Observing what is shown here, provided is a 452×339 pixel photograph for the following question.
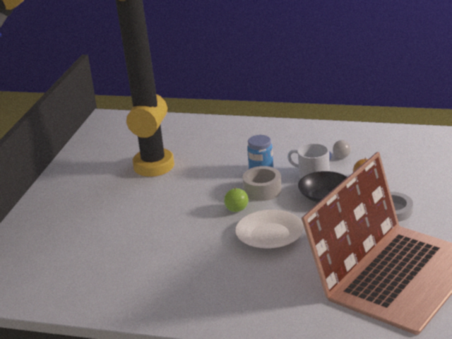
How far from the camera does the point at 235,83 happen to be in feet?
16.084

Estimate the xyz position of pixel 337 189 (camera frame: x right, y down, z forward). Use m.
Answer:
(0.255, 0.046, 2.031)

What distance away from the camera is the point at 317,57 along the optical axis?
4703 millimetres

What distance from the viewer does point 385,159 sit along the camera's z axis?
99.71 inches

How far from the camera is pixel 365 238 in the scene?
211.2cm

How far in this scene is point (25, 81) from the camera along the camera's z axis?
5238 mm

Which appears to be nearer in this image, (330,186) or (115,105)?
(330,186)

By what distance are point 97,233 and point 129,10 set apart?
1.926 ft

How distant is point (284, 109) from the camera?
4.813 m

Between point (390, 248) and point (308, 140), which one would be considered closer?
point (390, 248)

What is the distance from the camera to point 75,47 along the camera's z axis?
5036 millimetres

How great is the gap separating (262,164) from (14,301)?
78.1cm

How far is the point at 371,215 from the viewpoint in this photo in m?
2.133

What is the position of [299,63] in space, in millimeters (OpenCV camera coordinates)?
(389, -566, 4746)

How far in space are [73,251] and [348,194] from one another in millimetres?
715

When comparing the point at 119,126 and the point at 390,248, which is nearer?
the point at 390,248

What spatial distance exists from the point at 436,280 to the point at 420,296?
2.82 inches
